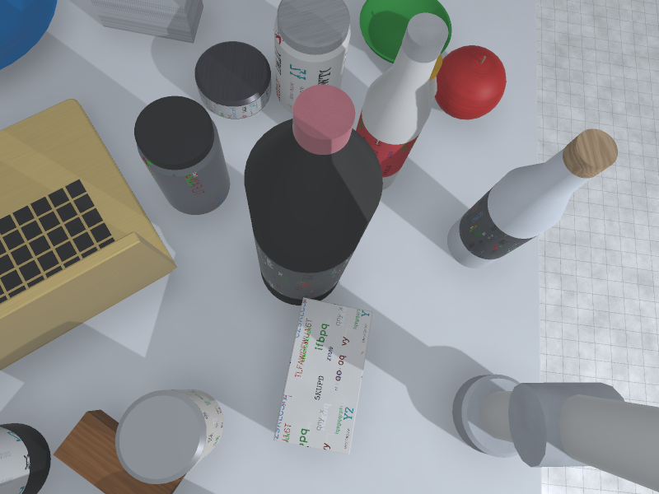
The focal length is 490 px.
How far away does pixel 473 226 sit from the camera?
483 mm

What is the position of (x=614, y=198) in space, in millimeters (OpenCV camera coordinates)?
(804, -136, 1393)

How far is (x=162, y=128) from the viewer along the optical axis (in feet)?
1.40

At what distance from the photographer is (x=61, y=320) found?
413mm

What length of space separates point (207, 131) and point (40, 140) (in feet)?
0.76

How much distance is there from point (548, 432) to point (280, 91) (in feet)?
1.40

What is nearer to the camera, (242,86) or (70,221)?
(70,221)

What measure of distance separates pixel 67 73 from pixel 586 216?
1.30 m

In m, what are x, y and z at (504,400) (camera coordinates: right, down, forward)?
(0.154, 0.135, 0.434)

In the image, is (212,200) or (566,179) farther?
(212,200)

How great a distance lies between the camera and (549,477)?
1170mm

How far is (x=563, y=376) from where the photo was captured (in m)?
1.24

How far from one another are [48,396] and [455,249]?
0.44m

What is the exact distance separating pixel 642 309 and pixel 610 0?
1.00 m

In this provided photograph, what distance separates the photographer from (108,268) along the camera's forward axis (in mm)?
329

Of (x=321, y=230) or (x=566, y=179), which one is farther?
(x=566, y=179)

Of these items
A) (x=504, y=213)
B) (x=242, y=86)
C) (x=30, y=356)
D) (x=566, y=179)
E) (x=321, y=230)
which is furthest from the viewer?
(x=242, y=86)

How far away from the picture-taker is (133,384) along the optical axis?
48.6 centimetres

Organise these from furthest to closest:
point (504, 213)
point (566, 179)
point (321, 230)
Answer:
1. point (504, 213)
2. point (566, 179)
3. point (321, 230)

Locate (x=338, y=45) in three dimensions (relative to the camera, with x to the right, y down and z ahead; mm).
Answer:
(9, -195, 477)

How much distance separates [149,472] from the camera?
0.36m

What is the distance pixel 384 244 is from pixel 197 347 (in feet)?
0.74

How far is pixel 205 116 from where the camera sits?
0.43 metres
